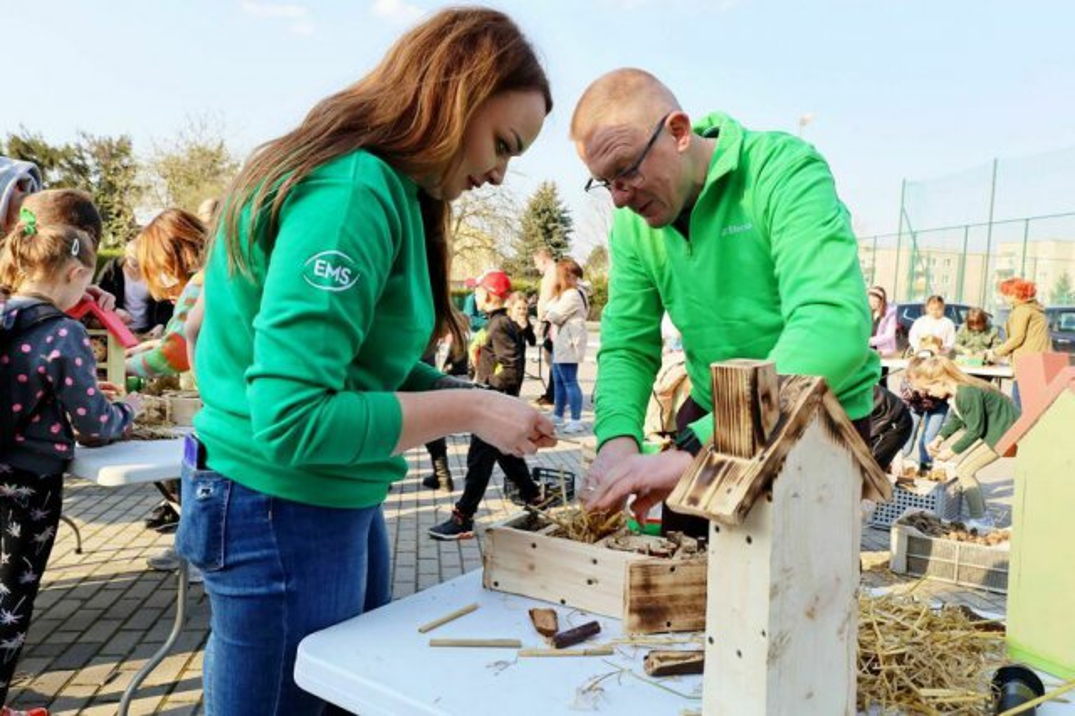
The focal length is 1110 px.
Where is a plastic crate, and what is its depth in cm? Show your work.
Position in the image: (949, 560)
Edges: (892, 547), (1006, 572)
Span in pixels = √((1006 - 892)² + (572 - 547)²) = 117 px
Actual span ≈ 40.1 cm
Depth = focal length · actual span / span in pixels = 1110 · 40.1 / 117 = 380.4 cm
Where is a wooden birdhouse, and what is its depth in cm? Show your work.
Position in the image: (1043, 520)
Edges: (1043, 355), (1043, 668)
Span in pixels = 668 - 355 = 313 px
Actual span ≈ 39.9 cm
Depth = focal length · actual span / span in pixels = 1110 · 39.9 / 313 = 141.5 cm
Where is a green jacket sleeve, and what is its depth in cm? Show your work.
Position in the image: (323, 331)
Edges: (313, 463), (333, 180)
Span in pixels = √((333 - 313)² + (463 - 180)²) = 284 px
Actual span ≈ 30.4 cm
Depth = focal length · actual span / span in pixels = 1110 · 30.4 / 284 = 118.8 cm
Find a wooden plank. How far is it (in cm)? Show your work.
Position in the image: (556, 570)
Edges: (482, 552), (624, 585)
Span in pixels = √((624 - 482)² + (585 - 552)²) = 146 px
Actual span ≈ 19.7 cm
Depth = focal length · actual span / span in pixels = 1110 · 19.7 / 146 = 149.8 cm
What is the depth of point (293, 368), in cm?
117.3
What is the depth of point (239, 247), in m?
1.270
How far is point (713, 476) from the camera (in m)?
0.985
